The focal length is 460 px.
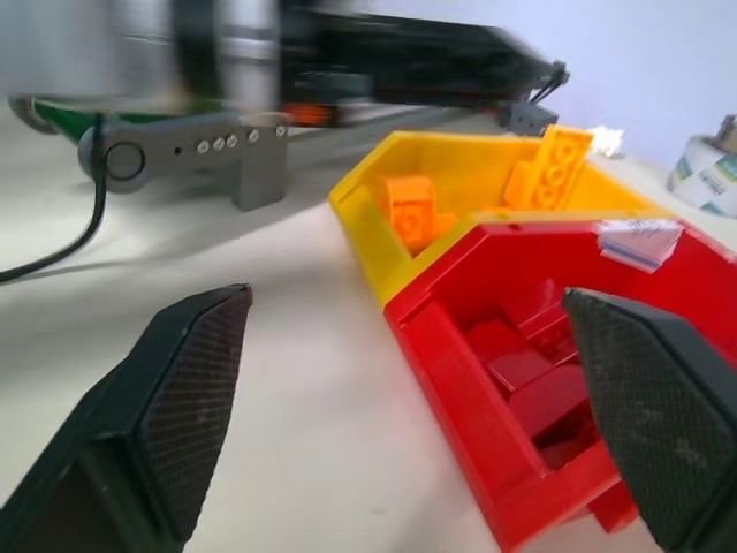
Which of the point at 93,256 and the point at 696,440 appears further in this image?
the point at 93,256

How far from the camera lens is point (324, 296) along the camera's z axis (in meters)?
0.273

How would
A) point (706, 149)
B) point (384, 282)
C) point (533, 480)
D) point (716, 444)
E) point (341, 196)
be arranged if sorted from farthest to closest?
point (706, 149), point (341, 196), point (384, 282), point (533, 480), point (716, 444)

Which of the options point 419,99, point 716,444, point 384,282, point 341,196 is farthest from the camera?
point 341,196

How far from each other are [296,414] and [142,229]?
17.3 centimetres

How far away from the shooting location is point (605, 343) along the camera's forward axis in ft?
0.281

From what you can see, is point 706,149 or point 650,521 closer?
point 650,521

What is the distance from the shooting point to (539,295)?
0.244m

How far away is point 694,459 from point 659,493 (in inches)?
0.42

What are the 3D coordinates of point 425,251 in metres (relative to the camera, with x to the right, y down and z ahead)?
(0.032, -0.013, 0.235)

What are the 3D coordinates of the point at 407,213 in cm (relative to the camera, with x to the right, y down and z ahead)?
(2.8, -4.0, 29.1)

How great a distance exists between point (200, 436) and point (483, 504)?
13.2 centimetres

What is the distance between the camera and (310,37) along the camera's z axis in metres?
0.161

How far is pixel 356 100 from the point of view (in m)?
0.177

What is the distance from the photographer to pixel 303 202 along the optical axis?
1.180ft

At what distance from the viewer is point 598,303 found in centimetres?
8.9

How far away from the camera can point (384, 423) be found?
0.685 ft

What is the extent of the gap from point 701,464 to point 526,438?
0.366ft

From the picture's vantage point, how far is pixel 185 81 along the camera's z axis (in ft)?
0.516

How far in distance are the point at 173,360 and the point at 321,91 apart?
134 mm

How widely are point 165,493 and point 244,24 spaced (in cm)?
14.6

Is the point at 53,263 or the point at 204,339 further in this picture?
the point at 53,263

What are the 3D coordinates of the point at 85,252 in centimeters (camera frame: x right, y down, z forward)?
(-16.6, -1.4, 27.0)
